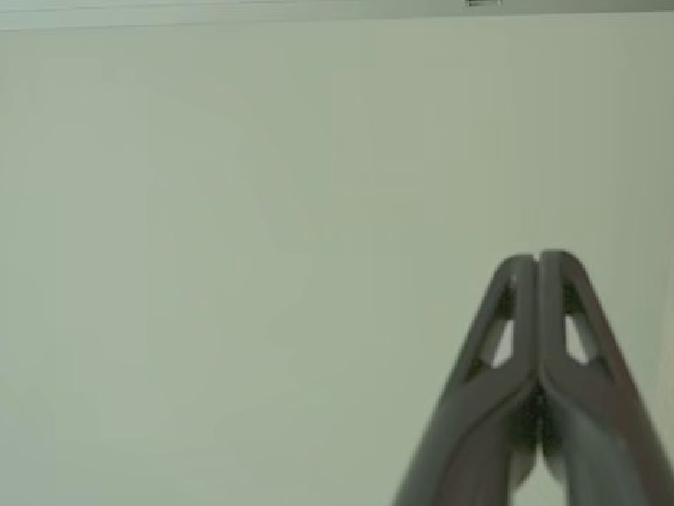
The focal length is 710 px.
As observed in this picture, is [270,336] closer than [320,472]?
Yes

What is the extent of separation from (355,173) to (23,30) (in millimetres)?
347

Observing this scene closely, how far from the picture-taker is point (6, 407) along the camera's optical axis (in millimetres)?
1059

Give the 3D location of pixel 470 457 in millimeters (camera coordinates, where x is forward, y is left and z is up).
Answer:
(72, -13, -21)

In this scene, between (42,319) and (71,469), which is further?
(71,469)

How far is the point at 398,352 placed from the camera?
92.7cm

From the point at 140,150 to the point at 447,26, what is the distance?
354 millimetres

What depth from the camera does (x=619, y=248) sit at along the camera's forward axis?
798 millimetres

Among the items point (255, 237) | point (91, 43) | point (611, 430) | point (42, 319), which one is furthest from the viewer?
point (42, 319)

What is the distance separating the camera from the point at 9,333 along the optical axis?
985mm

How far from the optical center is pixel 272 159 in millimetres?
803

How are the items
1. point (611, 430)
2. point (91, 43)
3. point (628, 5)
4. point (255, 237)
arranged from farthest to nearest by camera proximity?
point (255, 237) → point (91, 43) → point (628, 5) → point (611, 430)

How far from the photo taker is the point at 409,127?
763 mm

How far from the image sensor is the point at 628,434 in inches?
2.65

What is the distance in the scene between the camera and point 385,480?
3.445 feet

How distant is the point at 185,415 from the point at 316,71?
20.59 inches

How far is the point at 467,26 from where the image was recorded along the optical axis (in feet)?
2.288

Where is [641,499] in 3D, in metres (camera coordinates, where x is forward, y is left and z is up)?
(0.060, -0.027, -0.023)

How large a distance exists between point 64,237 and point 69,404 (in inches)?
10.47

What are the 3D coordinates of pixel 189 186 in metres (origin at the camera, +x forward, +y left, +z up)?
(0.835, 0.156, 0.074)

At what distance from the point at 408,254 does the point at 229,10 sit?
327 mm

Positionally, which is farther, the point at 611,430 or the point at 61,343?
the point at 61,343

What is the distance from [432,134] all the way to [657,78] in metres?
0.250
